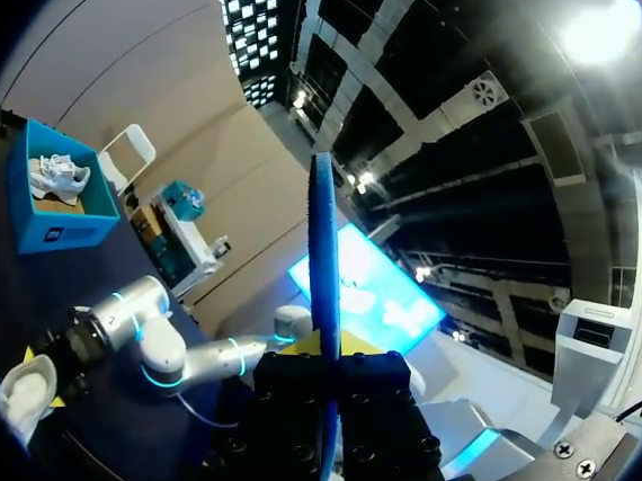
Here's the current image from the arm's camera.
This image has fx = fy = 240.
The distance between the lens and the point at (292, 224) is 2.19m.
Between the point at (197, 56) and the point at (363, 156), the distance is 5.32m.
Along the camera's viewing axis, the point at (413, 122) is 4.24m out.
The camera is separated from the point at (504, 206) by 3.58m.
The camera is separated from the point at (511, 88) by 2.14m.
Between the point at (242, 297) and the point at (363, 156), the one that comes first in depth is the point at (242, 297).
